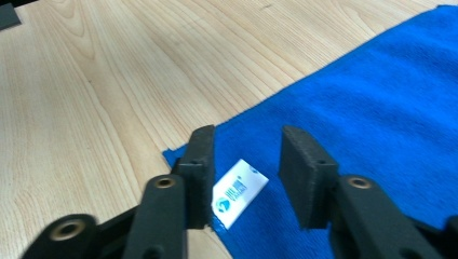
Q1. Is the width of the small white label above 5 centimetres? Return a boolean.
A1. False

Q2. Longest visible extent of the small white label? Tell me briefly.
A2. My estimate is 3.4 centimetres.

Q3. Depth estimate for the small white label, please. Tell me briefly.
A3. Its depth is about 13.5 centimetres.

